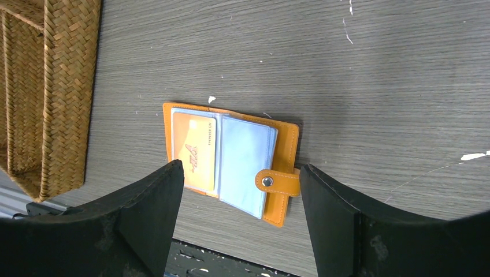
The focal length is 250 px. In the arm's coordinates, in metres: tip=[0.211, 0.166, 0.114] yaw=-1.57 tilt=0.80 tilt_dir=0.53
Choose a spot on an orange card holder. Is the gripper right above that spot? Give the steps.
Orange card holder: at (278, 179)
Going straight down, the gripper lands at: (287, 139)
Offset right in the picture ≈ -0.002 m
Offset up in the picture ≈ -0.032 m
Picture right, in the arm's axes = (cos(yaw), sin(yaw)) = (cos(-1.57), sin(-1.57)) = (0.001, -1.000)
Picture up, in the arm's axes = (-sin(yaw), cos(yaw)) = (1.000, 0.001)
Move = offset right * picture right + offset up * picture up = -0.002 * (0.001, -1.000) + (-0.032) * (1.000, 0.001) = (-0.032, 0.002) m
Goal = tip + move = (0.211, 0.166) + (-0.032, 0.002) = (0.179, 0.168) m
Distance to move = sqrt((-0.032)^2 + 0.002^2) = 0.032 m
Lined up (within 0.02 m)? 0.032 >= 0.02, so no
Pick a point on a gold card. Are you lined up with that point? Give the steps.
Gold card: at (195, 127)
Going straight down, the gripper lands at: (287, 139)
Offset right in the picture ≈ -0.106 m
Offset up in the picture ≈ 0.003 m
Picture right, in the arm's axes = (cos(yaw), sin(yaw)) = (cos(-1.57), sin(-1.57)) = (0.001, -1.000)
Picture up, in the arm's axes = (-sin(yaw), cos(yaw)) = (1.000, 0.001)
Move = offset right * picture right + offset up * picture up = -0.106 * (0.001, -1.000) + 0.003 * (1.000, 0.001) = (0.003, 0.106) m
Goal = tip + move = (0.211, 0.166) + (0.003, 0.106) = (0.214, 0.272) m
Distance to move = sqrt(0.003^2 + 0.106^2) = 0.106 m
Lined up (within 0.02 m)? 0.106 >= 0.02, so no
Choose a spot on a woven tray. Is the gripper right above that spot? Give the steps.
Woven tray: at (49, 27)
Going straight down, the gripper lands at: (287, 139)
Offset right in the picture ≈ -0.254 m
Offset up in the picture ≈ 0.109 m
Picture right, in the arm's axes = (cos(yaw), sin(yaw)) = (cos(-1.57), sin(-1.57)) = (0.001, -1.000)
Picture up, in the arm's axes = (-sin(yaw), cos(yaw)) = (1.000, 0.001)
Move = offset right * picture right + offset up * picture up = -0.254 * (0.001, -1.000) + 0.109 * (1.000, 0.001) = (0.109, 0.254) m
Goal = tip + move = (0.211, 0.166) + (0.109, 0.254) = (0.320, 0.420) m
Distance to move = sqrt(0.109^2 + 0.254^2) = 0.276 m
Lined up (within 0.02 m)? 0.276 >= 0.02, so no
